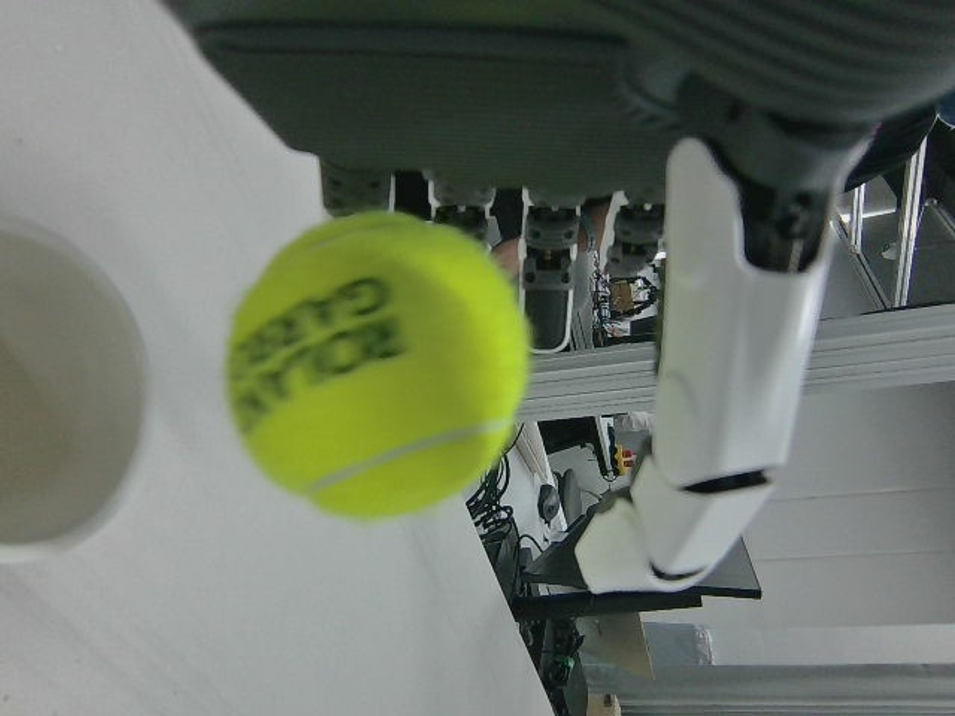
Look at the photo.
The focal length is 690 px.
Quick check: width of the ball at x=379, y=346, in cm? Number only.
4.6
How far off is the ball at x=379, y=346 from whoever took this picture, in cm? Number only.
9.6
